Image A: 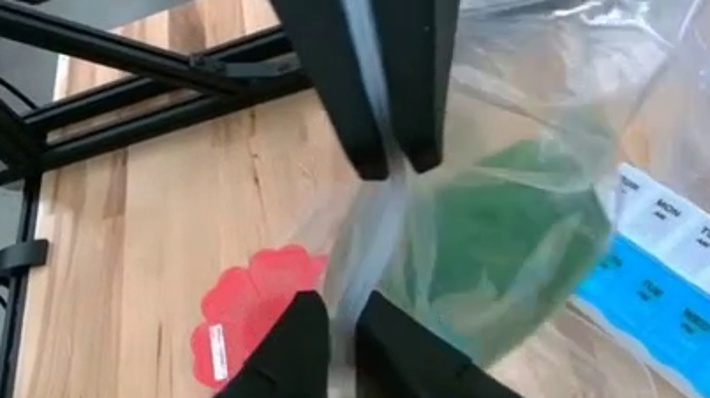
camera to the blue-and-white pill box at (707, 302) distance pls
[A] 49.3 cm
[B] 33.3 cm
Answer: B
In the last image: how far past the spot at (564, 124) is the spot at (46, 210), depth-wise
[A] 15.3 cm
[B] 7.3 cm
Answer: A
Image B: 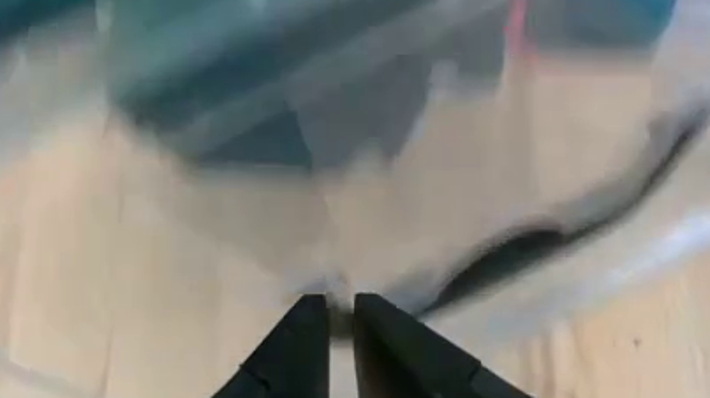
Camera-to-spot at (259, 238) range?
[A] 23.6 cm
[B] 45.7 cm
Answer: A
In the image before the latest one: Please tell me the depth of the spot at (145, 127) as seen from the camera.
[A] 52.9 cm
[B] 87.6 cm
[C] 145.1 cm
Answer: A
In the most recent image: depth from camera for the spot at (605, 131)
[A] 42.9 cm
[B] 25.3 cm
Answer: B
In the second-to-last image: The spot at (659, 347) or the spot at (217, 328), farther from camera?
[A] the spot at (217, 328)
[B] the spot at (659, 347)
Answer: A
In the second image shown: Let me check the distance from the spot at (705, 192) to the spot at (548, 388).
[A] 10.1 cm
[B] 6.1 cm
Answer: A
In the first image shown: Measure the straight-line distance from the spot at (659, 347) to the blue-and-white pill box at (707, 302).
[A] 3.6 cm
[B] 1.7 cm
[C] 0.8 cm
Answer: A
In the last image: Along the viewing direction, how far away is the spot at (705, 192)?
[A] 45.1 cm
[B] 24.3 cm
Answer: B
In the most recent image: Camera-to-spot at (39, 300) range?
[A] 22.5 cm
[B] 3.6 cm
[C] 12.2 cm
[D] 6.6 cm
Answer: A
